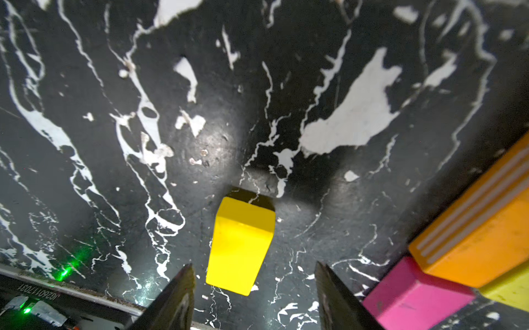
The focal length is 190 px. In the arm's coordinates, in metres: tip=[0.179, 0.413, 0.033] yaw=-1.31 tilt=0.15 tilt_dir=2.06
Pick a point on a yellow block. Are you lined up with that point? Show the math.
Yellow block: at (241, 246)
Where the gripper would land: (259, 259)
Gap right in the image ≈ -0.009 m
Gap up in the image ≈ 0.009 m
Image right, in the arm's axes = (cos(yaw), sin(yaw)) = (cos(-1.31), sin(-1.31)) = (0.258, -0.966)
Image up, in the arm's axes = (-sin(yaw), cos(yaw)) = (0.966, 0.258)
Move = gap right × image right + gap up × image up = -0.009 × (0.258, -0.966) + 0.009 × (0.966, 0.258) = (0.006, 0.011) m
Target = tip + move = (0.179, 0.413) + (0.006, 0.011) = (0.185, 0.424) m
Length of the move = √(0.006² + 0.011²) = 0.013 m
Lined up (within 0.02 m)? 0.013 < 0.02, so yes
